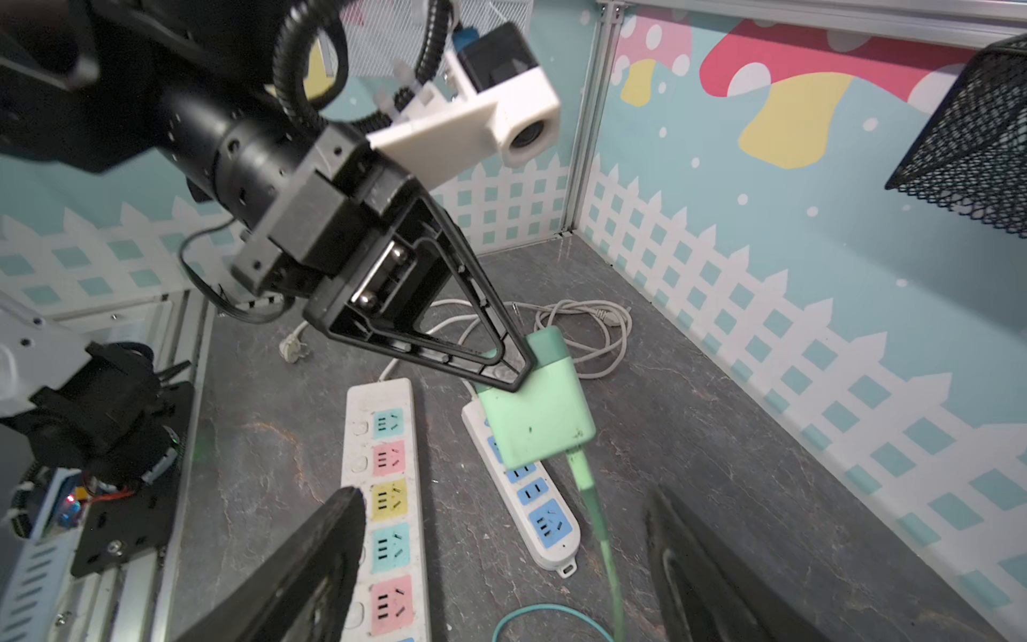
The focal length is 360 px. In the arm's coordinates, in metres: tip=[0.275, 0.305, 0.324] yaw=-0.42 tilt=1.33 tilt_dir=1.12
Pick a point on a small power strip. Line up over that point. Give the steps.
Small power strip: at (543, 518)
Spot straight below the gripper: below the image
Error right in the image ~ 0.075 m
Error up in the image ~ 0.108 m
Image right, in the arm's axes = (cos(yaw), sin(yaw)) = (cos(-0.42), sin(-0.42)) = (0.913, -0.408)
Image up, in the arm's axes = (-sin(yaw), cos(yaw)) = (0.408, 0.913)
Move = error right * image right + error up * image up = 0.075 * (0.913, -0.408) + 0.108 * (0.408, 0.913) = (0.113, 0.068) m
New position = tip + move = (0.275, 0.305) + (0.113, 0.068) = (0.388, 0.373) m
Distance to move = sqrt(0.113**2 + 0.068**2) = 0.132 m
Lined up before moving (within 0.02 m)? 0.132 >= 0.02, so no
